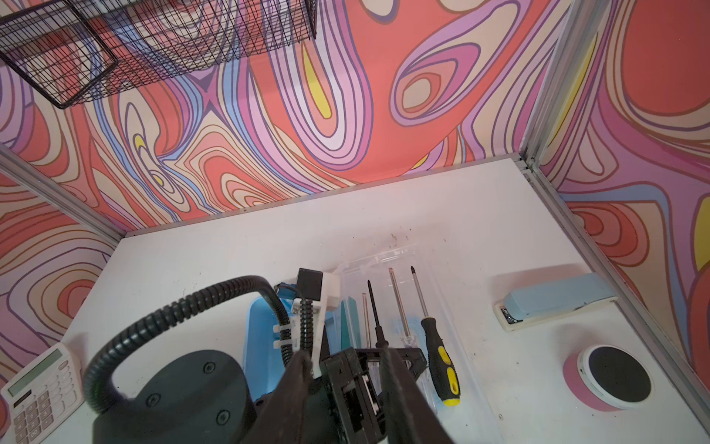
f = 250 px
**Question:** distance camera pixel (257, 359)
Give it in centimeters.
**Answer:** 41.5

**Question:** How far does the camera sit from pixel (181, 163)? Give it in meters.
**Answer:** 0.633

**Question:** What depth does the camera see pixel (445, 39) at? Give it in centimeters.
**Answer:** 45.1

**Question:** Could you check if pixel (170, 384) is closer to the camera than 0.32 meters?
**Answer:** Yes

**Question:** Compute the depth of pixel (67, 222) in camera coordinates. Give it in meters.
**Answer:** 0.695

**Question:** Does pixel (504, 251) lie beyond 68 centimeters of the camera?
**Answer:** No

